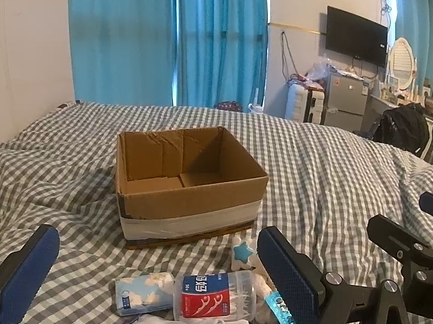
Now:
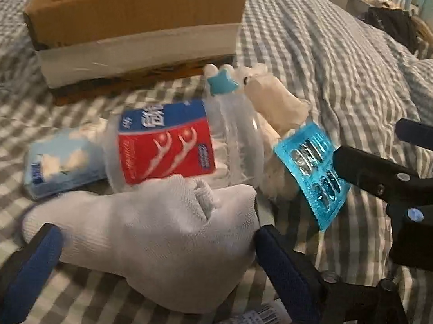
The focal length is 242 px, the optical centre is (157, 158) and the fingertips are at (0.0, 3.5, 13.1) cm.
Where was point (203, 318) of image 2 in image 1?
out of view
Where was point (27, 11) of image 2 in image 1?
[121, 193]
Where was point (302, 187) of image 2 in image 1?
[279, 319]
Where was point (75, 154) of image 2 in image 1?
[150, 295]
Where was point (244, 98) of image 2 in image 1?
[250, 276]
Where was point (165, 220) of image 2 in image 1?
out of view
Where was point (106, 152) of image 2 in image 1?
[174, 301]
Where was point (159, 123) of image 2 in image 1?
[204, 290]
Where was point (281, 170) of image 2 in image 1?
[268, 310]
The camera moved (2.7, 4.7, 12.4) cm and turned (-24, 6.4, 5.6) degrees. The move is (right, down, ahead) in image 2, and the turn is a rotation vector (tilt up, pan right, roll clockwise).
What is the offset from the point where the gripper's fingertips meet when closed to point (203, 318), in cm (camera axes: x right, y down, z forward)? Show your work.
In image 1: out of view, so can't triangulate
Depth ≈ 11.2 cm
Right of the camera ≈ 2.6 cm
Down from the camera ≈ 9.0 cm
Offset = (right, down, depth) − fingertips = (2.6, 9.0, 11.2) − (0.0, 3.5, 13.1) = (2.6, 5.5, -1.9) cm
Between the fingers? no
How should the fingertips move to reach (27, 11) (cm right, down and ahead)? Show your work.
In image 1: (121, 193)
Lens distortion: too large to triangulate
Depth ≈ 14.2 cm
Right of the camera ≈ -10.1 cm
Down from the camera ≈ -11.4 cm
Offset = (right, down, depth) − fingertips = (-10.1, -11.4, 14.2) − (0.0, 3.5, 13.1) = (-10.1, -14.9, 1.1) cm
Between the fingers? no
